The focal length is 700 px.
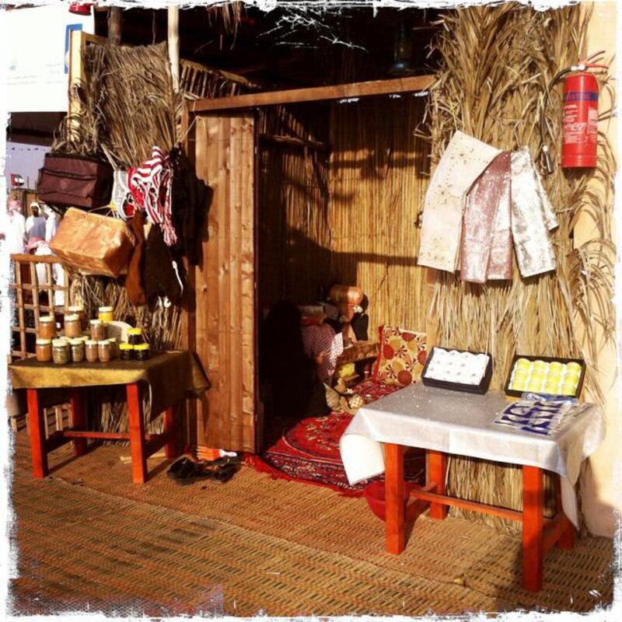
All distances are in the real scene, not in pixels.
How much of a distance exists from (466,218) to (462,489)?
154 centimetres

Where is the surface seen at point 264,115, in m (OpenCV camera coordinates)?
(-0.45, -1.88, 6.75)

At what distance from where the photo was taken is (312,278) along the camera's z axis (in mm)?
7645

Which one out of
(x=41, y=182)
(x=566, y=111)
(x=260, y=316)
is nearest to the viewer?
(x=566, y=111)

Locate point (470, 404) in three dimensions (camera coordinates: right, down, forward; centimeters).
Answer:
(83, 49, 364)

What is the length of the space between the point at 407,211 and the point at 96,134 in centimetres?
333

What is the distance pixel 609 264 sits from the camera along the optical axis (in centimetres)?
358

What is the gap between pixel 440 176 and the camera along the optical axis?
3.90 meters

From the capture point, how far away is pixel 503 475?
3.84 m

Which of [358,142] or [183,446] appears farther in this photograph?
[358,142]

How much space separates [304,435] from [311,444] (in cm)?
22

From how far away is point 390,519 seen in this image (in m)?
3.65

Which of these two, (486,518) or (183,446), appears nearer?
(486,518)

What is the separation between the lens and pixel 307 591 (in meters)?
3.28

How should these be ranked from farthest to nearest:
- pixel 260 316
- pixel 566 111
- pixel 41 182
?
pixel 260 316, pixel 41 182, pixel 566 111

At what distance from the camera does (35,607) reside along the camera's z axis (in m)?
3.21

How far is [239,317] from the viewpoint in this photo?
5.09 meters

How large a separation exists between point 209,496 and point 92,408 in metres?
1.61

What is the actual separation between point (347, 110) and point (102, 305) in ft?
11.9

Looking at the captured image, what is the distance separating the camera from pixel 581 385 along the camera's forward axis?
348 cm

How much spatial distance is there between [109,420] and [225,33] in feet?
12.1

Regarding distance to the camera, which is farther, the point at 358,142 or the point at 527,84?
the point at 358,142

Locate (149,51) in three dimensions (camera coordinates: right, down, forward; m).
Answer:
(-1.19, -1.91, 5.17)
